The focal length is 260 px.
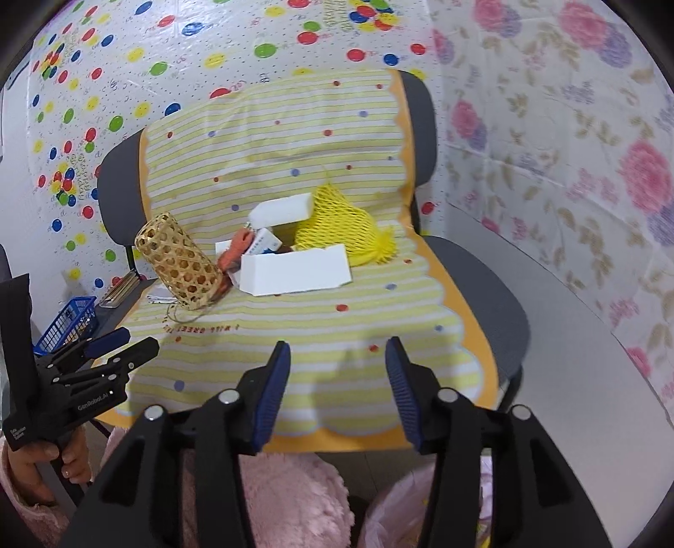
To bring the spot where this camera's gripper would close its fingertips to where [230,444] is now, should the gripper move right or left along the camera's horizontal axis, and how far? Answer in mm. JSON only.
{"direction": "left", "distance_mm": 30}

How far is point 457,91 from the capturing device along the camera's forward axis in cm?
48.7

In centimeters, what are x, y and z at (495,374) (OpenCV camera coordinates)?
(16.2, 9.3, 21.7)

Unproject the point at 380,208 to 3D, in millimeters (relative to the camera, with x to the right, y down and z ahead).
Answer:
(88, -149, 498)

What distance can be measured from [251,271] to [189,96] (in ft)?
1.529

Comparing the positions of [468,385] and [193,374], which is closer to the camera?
[468,385]

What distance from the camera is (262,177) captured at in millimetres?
436

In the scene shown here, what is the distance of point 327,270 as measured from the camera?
0.376 m

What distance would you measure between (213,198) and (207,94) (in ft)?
0.927

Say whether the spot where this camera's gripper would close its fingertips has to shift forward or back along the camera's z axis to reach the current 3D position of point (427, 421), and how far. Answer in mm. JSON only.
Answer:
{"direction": "back", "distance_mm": 63}

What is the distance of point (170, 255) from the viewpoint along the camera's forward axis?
11.71 inches

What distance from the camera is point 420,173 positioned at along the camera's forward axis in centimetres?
44.7

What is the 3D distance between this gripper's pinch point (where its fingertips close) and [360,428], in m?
0.128

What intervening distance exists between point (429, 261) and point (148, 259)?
40.9 cm

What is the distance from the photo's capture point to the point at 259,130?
39.9cm

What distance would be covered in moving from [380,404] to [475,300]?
0.182 meters

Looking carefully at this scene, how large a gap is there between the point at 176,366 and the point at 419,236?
1.472ft

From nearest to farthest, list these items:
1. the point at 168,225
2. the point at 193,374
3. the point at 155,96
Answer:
the point at 193,374 < the point at 168,225 < the point at 155,96

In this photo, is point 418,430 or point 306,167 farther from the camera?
point 306,167

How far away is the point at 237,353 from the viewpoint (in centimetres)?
27.5

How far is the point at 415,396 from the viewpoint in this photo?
0.077 meters

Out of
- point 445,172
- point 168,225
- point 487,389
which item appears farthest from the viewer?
point 445,172

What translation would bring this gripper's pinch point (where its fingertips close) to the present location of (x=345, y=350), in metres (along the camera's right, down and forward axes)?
(0.009, 0.034, 0.141)

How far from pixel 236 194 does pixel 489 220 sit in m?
0.589

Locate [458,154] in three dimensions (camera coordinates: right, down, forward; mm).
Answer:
(339, -357, 598)

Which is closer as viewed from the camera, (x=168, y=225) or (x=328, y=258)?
(x=168, y=225)

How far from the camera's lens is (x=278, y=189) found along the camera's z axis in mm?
452
